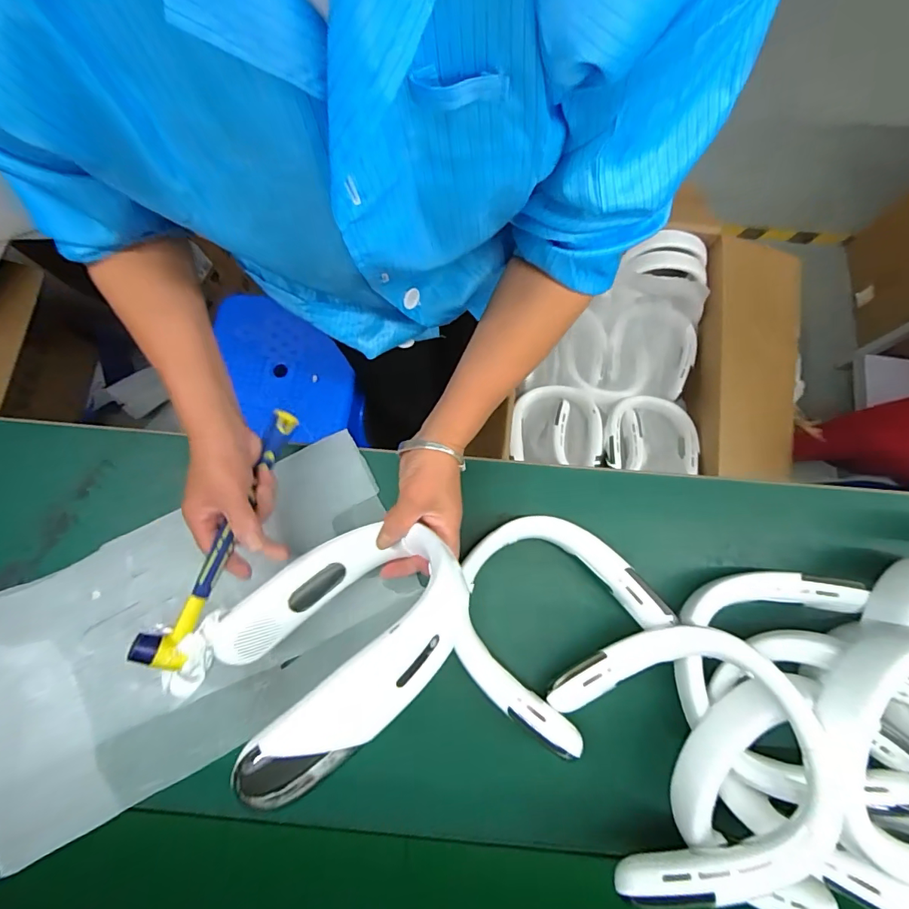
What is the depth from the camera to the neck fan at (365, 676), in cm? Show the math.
Edges: (232, 769), (467, 604)
Real size across the view ~ 23.5 cm
Size in pixels = sqrt((467 - 232)**2 + (769 - 604)**2) = 287 px
Focal length ~ 480 px
Depth = focal length * real size / size in pixels = 480 * 23.5 / 287 = 39.3 cm
